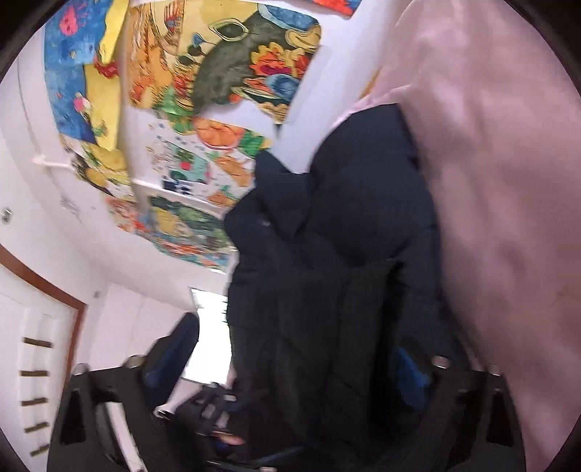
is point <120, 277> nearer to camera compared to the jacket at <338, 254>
no

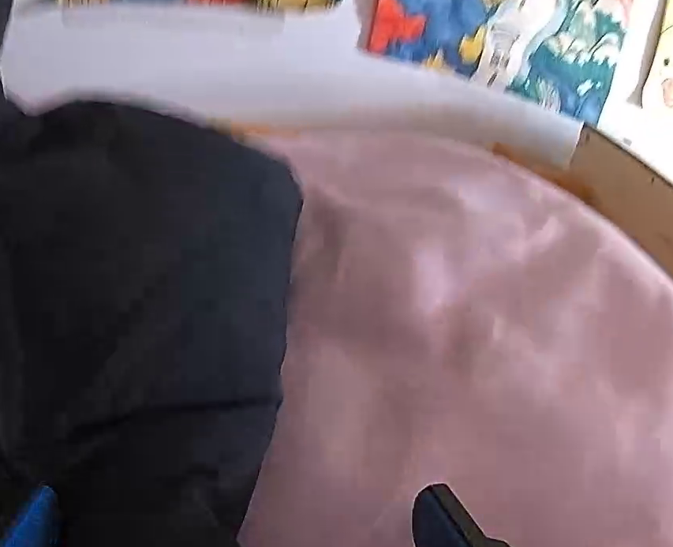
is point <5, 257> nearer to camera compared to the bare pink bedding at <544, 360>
yes

